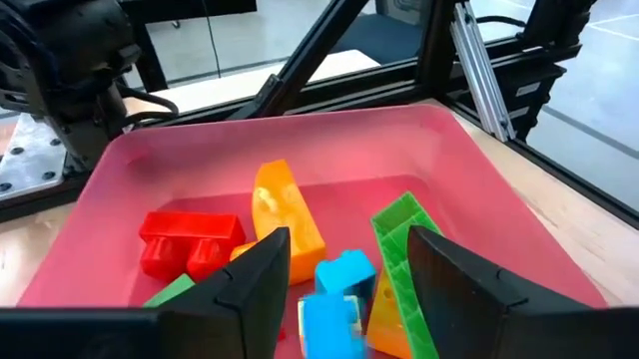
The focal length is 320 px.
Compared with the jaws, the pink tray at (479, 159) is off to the right.
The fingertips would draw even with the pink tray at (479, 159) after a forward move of 0.108 m.
